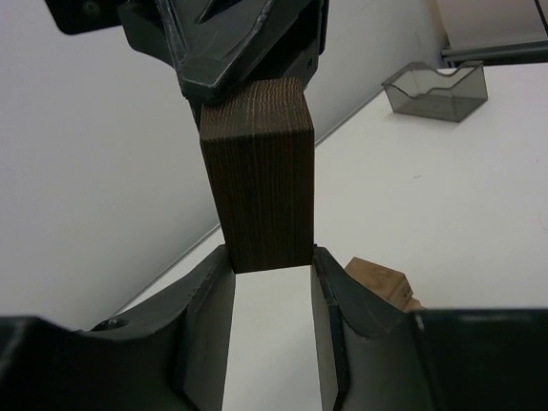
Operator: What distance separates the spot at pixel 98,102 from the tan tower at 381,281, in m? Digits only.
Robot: 0.542
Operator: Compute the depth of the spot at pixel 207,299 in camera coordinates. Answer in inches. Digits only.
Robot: 3.8
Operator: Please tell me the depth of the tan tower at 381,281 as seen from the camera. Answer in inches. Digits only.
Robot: 12.8
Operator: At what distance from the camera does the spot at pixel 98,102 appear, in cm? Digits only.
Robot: 62.6
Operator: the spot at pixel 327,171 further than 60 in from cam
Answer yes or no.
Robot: No
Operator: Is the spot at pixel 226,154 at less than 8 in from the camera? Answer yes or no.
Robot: Yes
